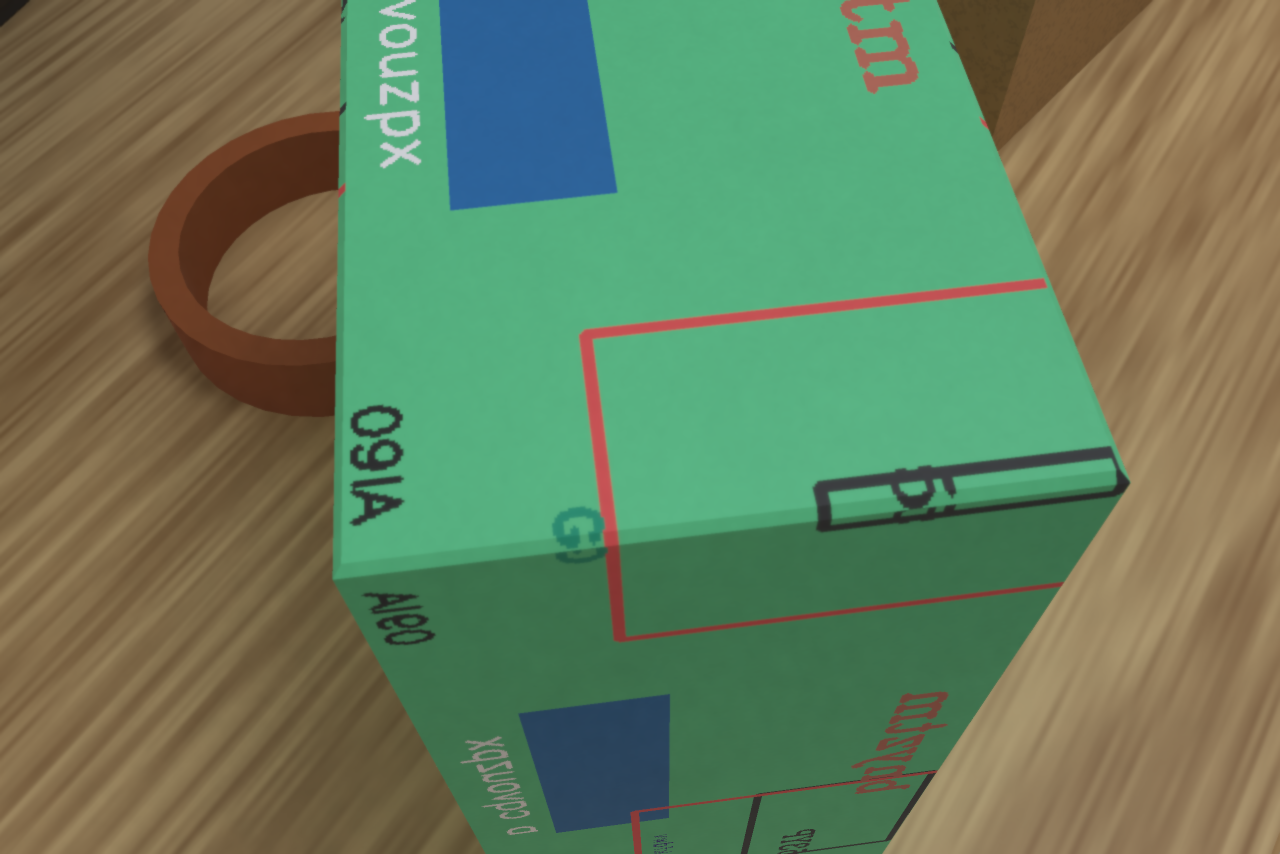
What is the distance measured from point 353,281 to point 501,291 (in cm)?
1.3

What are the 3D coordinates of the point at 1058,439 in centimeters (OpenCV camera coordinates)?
(3.2, 0.1, 9.1)

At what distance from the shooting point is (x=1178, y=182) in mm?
360

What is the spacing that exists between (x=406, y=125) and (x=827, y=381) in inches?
1.85

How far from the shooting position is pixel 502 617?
0.314 ft

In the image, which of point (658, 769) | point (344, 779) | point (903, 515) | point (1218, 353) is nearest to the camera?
point (903, 515)

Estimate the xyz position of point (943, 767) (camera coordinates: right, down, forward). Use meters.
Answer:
(0.068, 0.077, 0.266)

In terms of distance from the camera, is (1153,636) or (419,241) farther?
(1153,636)

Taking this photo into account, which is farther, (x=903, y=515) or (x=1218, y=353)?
(x=1218, y=353)

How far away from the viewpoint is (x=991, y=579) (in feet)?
0.334

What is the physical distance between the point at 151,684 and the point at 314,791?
0.050m

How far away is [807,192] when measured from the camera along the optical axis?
0.105 metres

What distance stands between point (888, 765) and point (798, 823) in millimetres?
26

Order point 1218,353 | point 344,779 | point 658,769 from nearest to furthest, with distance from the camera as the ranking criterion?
point 658,769
point 344,779
point 1218,353

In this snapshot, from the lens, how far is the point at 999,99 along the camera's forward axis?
0.344m

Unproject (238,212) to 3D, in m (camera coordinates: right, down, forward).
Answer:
(-0.119, -0.064, 0.350)

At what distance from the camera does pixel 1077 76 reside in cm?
38.6

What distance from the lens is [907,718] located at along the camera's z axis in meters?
0.132

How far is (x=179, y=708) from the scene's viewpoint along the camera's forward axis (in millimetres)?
277

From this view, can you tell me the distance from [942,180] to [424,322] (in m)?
0.047

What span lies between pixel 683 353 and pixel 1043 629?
21.7 cm

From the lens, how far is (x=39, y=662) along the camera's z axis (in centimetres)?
28.4
